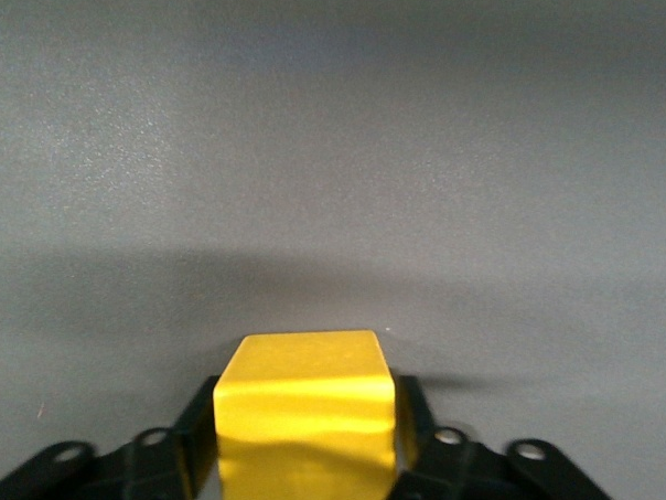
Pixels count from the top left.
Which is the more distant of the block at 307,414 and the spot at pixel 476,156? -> spot at pixel 476,156
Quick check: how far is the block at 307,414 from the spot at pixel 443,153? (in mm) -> 103
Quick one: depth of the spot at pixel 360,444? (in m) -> 0.114
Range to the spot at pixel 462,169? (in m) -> 0.158
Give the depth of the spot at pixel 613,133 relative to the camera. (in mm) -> 159
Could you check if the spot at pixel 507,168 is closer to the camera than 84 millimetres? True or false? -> false
